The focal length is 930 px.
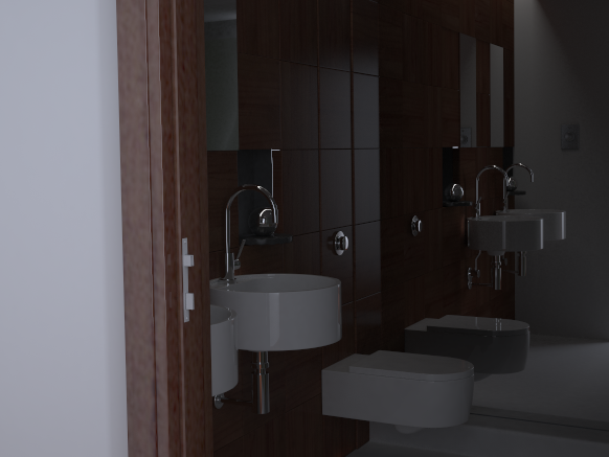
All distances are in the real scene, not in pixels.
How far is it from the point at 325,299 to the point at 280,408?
0.81m

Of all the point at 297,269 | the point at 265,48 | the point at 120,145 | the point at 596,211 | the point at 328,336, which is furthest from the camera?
the point at 596,211

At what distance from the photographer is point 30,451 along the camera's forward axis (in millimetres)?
1687

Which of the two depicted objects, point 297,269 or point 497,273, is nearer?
point 297,269

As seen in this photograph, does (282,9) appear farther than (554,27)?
No

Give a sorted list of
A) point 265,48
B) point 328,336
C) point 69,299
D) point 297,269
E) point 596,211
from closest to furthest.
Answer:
point 69,299 < point 328,336 < point 265,48 < point 297,269 < point 596,211

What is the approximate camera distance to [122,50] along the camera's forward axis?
1.46 metres

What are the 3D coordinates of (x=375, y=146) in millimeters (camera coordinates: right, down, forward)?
(306, -357, 4086)

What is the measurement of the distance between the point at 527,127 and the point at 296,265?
1162mm

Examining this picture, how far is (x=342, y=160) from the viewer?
3792 millimetres

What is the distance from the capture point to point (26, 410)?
66.3 inches

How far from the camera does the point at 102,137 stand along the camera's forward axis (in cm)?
156

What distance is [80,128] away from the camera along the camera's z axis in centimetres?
158

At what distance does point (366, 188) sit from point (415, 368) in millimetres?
845

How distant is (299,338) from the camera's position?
2648 millimetres

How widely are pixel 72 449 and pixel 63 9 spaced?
0.78 m

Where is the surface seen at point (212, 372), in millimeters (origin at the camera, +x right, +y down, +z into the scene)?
(-212, 333, 2138)

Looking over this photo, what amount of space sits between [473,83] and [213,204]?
1.53 m

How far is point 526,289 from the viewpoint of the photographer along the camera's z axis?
12.8 feet

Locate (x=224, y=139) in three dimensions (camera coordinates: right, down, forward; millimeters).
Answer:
(-255, -284, 2942)

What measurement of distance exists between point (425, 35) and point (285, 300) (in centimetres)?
182

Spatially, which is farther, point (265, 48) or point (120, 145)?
point (265, 48)

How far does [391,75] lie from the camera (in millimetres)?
4088
